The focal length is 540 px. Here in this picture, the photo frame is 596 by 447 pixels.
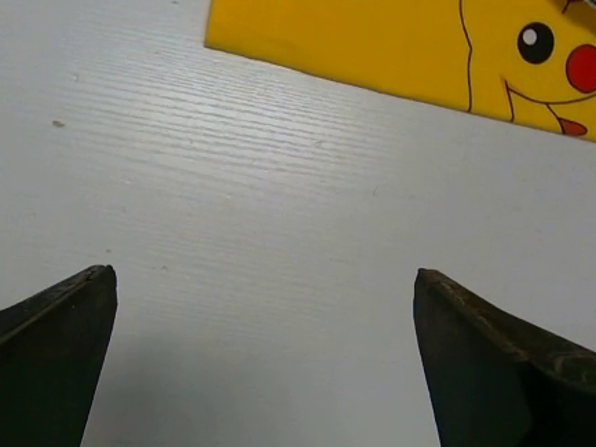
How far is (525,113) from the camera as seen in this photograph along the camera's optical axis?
14.89 inches

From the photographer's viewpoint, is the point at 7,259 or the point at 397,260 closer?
the point at 7,259

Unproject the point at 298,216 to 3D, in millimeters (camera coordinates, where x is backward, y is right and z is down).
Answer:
(-344, 0, -4)

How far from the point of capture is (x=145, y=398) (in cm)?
32.2

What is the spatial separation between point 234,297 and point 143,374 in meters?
0.071

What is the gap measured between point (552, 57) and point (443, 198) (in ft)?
0.431

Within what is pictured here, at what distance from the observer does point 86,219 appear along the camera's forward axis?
314 millimetres

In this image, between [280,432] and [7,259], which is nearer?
[7,259]

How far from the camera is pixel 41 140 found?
1.011 feet

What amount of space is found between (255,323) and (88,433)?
0.385ft

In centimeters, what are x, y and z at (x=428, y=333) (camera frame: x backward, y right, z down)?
(-13.5, 3.2, 2.7)

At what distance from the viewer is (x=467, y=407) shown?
0.107m

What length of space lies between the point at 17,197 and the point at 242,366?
168mm

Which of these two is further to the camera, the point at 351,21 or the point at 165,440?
the point at 351,21

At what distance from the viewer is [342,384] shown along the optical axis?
35.1 centimetres

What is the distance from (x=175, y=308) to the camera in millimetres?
326

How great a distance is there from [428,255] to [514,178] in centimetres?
8.3

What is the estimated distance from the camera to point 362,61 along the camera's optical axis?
0.351m

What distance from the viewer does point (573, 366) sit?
0.264 feet

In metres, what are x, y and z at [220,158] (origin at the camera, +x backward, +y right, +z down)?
(-0.332, -0.048, -0.040)

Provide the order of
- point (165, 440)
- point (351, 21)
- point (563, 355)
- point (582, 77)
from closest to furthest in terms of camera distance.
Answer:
point (563, 355) → point (165, 440) → point (351, 21) → point (582, 77)

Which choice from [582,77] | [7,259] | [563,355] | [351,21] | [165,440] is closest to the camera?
[563,355]

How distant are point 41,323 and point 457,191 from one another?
12.27 inches
